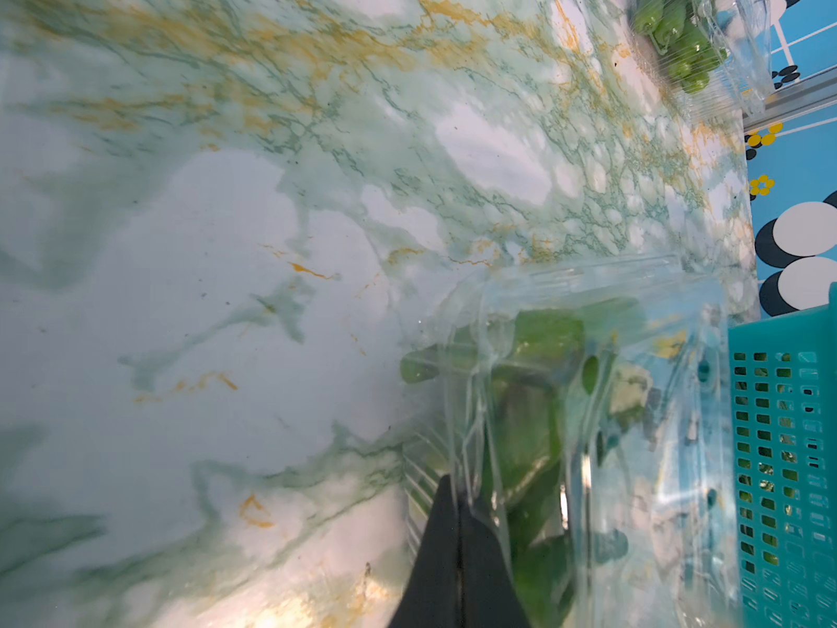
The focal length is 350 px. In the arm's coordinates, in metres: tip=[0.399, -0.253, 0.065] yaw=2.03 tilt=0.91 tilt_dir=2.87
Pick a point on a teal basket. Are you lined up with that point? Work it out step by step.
Teal basket: at (816, 533)
Going straight down, the gripper lands at: (366, 454)
Offset right in the image ~ 0.265 m
Offset up in the image ~ -0.071 m
Image right, in the arm's axes = (cos(yaw), sin(yaw)) = (cos(2.03), sin(2.03)) = (-0.443, 0.896)
Image up, in the arm's axes = (-sin(yaw), cos(yaw)) = (-0.896, -0.443)
Move = offset right * image right + offset up * image up = 0.265 * (-0.443, 0.896) + (-0.071) * (-0.896, -0.443) = (-0.054, 0.269) m
Target = tip + move = (0.399, -0.253) + (-0.054, 0.269) = (0.345, 0.016) m
Length of the move = sqrt((-0.054)**2 + 0.269**2) = 0.274 m
Lined up (within 0.02 m)? 0.274 >= 0.02, so no
